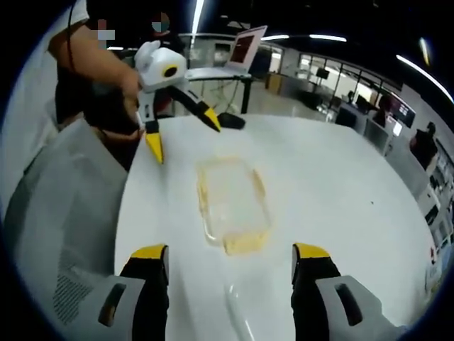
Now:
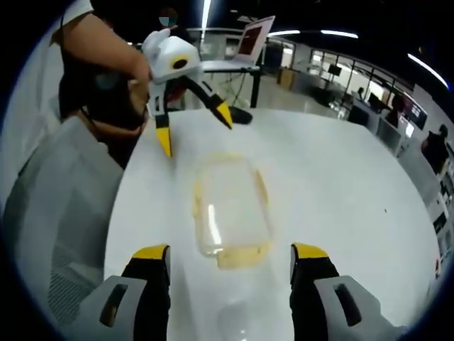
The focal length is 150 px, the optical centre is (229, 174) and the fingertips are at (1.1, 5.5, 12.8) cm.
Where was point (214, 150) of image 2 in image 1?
[211, 153]
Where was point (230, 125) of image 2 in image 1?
[220, 129]
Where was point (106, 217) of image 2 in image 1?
[114, 219]
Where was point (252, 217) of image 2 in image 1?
[252, 210]
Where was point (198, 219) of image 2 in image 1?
[205, 213]
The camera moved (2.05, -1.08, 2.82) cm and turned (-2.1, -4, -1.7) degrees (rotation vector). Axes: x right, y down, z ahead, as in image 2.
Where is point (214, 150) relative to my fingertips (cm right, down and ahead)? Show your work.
Match in image 1: (211, 153)
Lens distortion: small
Corrected for the turn = (211, 153) rotated by (2.1, 4, 1.7) degrees = (222, 147)
Disparity in x = 222 - 214 = 8 px, too small to triangulate
Depth ~ 31.9 cm
Right of the camera = (x - centre x) * depth / focal length = (214 - 229) * 31.9 / 150 = -3.2 cm
Down from the camera = (y - centre y) * depth / focal length = (150 - 174) * 31.9 / 150 = -5.1 cm
From the fingertips = (right, down, depth) - fingertips = (-3.2, -5.1, 31.9) - (1.1, 5.5, 12.8) = (-4.3, -10.6, 19.1) cm
Would closing now pinch that exact spot? no
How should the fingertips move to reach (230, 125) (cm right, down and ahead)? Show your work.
Match in image 1: (220, 129)
Lens distortion: small
Corrected for the turn = (220, 129) rotated by (2.1, 4, 1.7) degrees = (232, 123)
Disparity in x = 232 - 230 = 2 px, too small to triangulate
Depth ~ 25.1 cm
Right of the camera ~ 0.2 cm
Down from the camera ~ -8.5 cm
From the fingertips = (right, down, depth) - fingertips = (0.2, -8.5, 25.1) - (1.1, 5.5, 12.8) = (-0.9, -14.0, 12.3) cm
Would closing now pinch that exact spot? no
